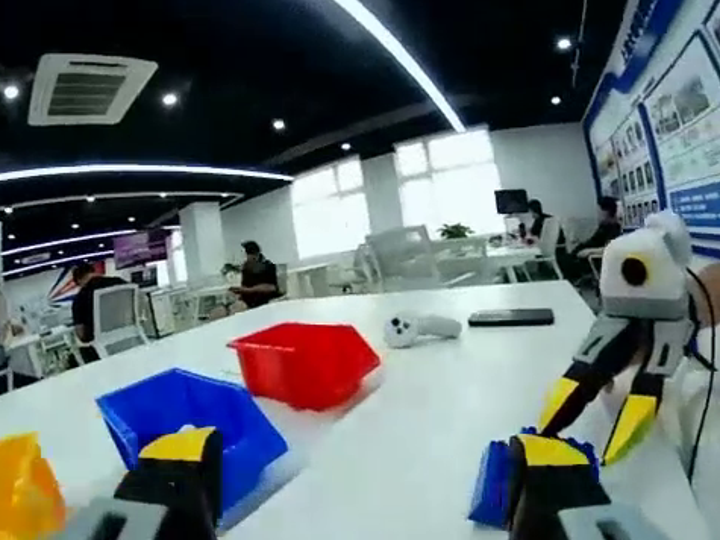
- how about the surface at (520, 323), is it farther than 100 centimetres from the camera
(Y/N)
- N.
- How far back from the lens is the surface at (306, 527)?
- 16.3 centimetres.
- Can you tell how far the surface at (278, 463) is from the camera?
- 24.3 centimetres.
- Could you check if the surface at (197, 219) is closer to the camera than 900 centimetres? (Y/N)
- Y.
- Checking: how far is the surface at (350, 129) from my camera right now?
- 421.2 centimetres.
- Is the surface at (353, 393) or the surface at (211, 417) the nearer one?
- The surface at (211, 417).
